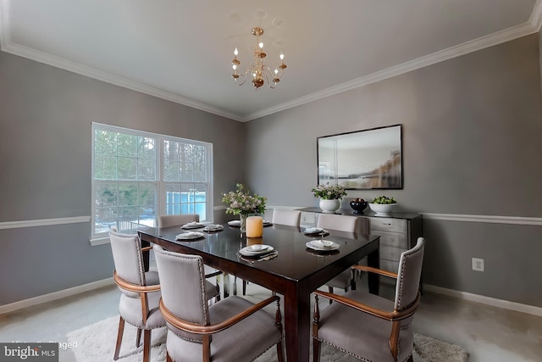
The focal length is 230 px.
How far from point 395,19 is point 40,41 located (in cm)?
355

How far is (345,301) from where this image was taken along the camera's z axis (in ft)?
4.14

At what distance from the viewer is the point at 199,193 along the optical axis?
13.9 feet

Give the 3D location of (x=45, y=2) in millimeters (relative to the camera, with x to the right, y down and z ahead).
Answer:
(-1842, -1458, 1873)

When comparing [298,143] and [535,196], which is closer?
[535,196]

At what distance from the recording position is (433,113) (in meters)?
2.76

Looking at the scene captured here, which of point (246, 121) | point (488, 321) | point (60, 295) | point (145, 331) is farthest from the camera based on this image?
point (246, 121)

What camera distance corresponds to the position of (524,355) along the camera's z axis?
1686mm

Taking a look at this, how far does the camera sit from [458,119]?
102 inches

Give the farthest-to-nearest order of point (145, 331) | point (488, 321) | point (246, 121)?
point (246, 121) > point (488, 321) > point (145, 331)

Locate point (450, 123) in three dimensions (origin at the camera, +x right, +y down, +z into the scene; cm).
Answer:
(208, -66, 265)

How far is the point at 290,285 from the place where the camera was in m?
1.11

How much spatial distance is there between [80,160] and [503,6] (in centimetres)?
465

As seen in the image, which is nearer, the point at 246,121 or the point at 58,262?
the point at 58,262

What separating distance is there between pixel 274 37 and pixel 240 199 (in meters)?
1.68

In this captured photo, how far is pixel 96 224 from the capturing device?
301 cm

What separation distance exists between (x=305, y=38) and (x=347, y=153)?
1.71 metres

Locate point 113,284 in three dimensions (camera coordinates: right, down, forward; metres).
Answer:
(-2.09, 1.37, 3.03)

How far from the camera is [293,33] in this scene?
227 cm

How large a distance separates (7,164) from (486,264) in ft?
16.9

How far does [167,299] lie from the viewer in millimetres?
1201

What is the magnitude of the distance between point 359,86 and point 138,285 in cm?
349

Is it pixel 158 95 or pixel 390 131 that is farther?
pixel 158 95
